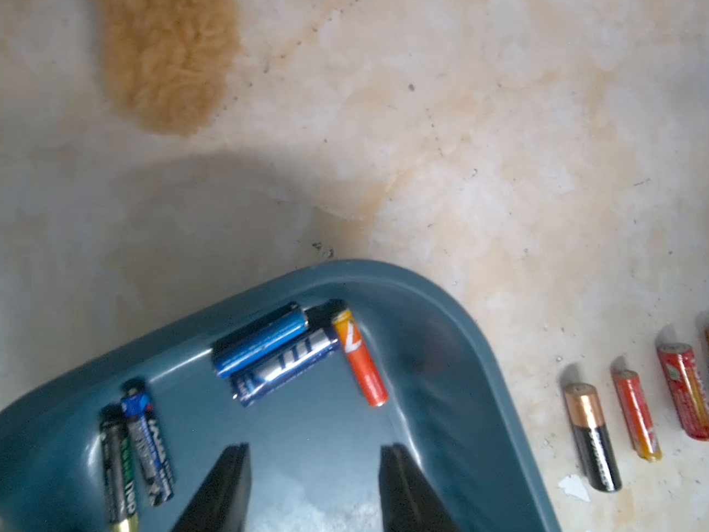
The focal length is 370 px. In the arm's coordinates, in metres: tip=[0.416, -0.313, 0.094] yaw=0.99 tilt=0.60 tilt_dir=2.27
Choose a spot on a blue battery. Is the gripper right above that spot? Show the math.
Blue battery: at (255, 381)
Going straight down, the gripper lands at: (295, 391)
Offset right in the picture ≈ -0.017 m
Offset up in the picture ≈ 0.007 m
Picture right, in the arm's axes = (cos(yaw), sin(yaw)) = (cos(0.99), sin(0.99)) = (0.549, 0.836)
Picture up, in the arm's axes = (-sin(yaw), cos(yaw)) = (-0.836, 0.549)
Move = offset right × picture right + offset up × picture up = -0.017 × (0.549, 0.836) + 0.007 × (-0.836, 0.549) = (-0.015, -0.010) m
New position = tip + move = (0.416, -0.313) + (-0.015, -0.010) = (0.401, -0.323) m
Length of the move = √((-0.015)² + (-0.010)²) = 0.018 m
Lined up (within 0.02 m)? 0.018 < 0.02, so yes
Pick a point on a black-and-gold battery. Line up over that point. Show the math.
Black-and-gold battery: at (580, 393)
Going straight down, the gripper lands at: (295, 391)
Offset right in the picture ≈ 0.143 m
Offset up in the picture ≈ -0.007 m
Picture right, in the arm's axes = (cos(yaw), sin(yaw)) = (cos(0.99), sin(0.99)) = (0.549, 0.836)
Picture up, in the arm's axes = (-sin(yaw), cos(yaw)) = (-0.836, 0.549)
Move = offset right × picture right + offset up × picture up = 0.143 × (0.549, 0.836) + (-0.007) × (-0.836, 0.549) = (0.084, 0.116) m
New position = tip + move = (0.416, -0.313) + (0.084, 0.116) = (0.500, -0.197) m
Length of the move = √(0.084² + 0.116²) = 0.143 m
Lined up before the move (within 0.02 m)? 0.143 ≥ 0.02, so no
